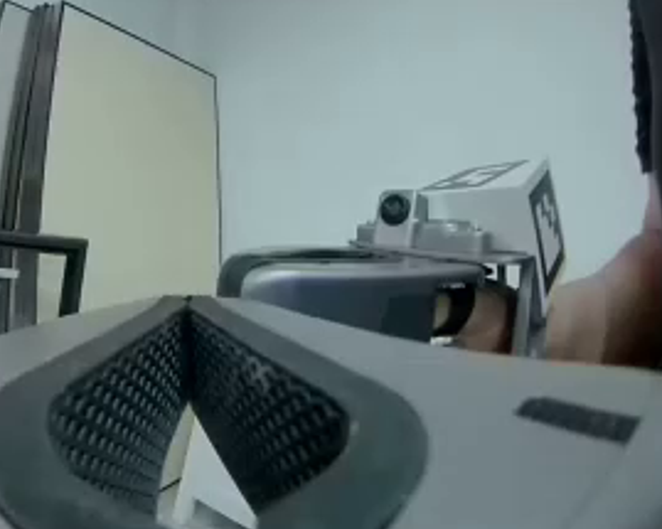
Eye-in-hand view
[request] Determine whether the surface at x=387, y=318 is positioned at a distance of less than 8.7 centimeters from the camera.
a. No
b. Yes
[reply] a
